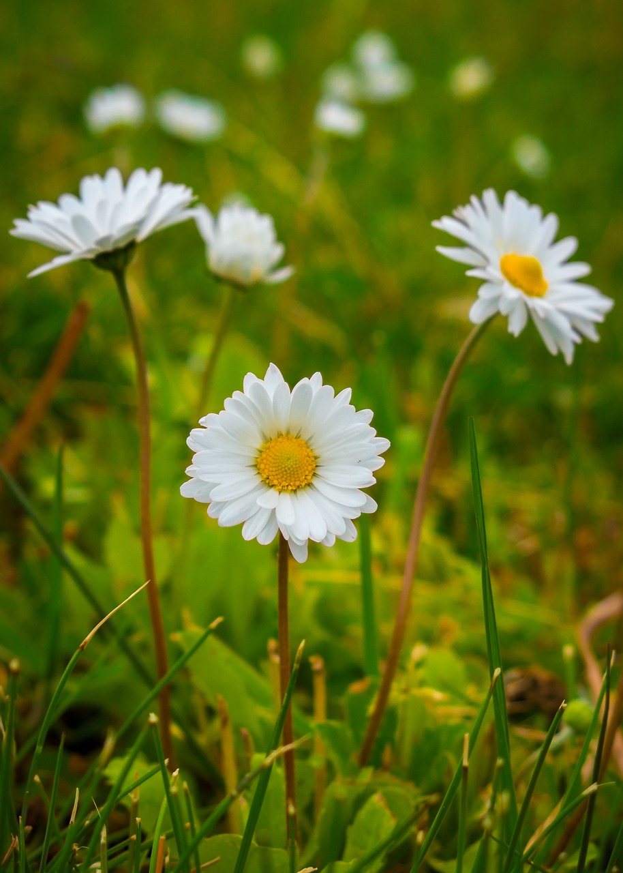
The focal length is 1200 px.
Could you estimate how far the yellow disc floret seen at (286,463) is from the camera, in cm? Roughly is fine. Close to 15 cm.
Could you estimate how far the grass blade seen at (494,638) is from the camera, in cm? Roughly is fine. Close to 15 cm.
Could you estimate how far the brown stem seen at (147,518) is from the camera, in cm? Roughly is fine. Close to 17 cm.
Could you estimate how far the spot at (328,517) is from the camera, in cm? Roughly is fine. Close to 15 cm.
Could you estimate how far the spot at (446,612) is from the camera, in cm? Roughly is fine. Close to 23 cm.
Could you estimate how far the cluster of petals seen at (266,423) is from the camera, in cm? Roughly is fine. Close to 15 cm.
